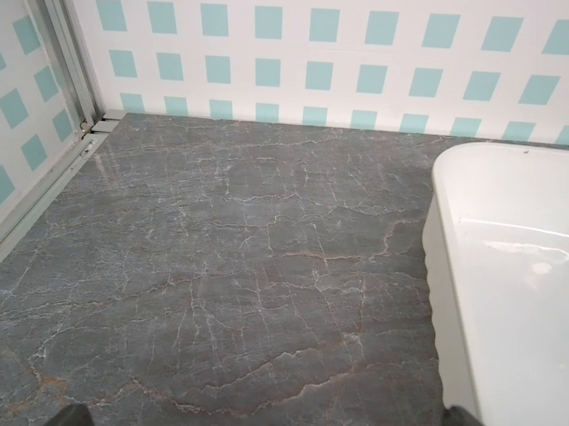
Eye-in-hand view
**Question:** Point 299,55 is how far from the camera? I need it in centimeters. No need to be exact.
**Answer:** ~41cm

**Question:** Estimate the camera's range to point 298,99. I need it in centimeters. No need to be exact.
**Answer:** ~44cm

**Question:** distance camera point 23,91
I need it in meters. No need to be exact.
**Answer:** ~0.37m

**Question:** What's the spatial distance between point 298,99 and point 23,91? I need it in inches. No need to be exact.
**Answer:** ~12in

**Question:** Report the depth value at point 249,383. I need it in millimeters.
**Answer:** ~199mm

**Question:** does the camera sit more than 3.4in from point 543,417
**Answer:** yes

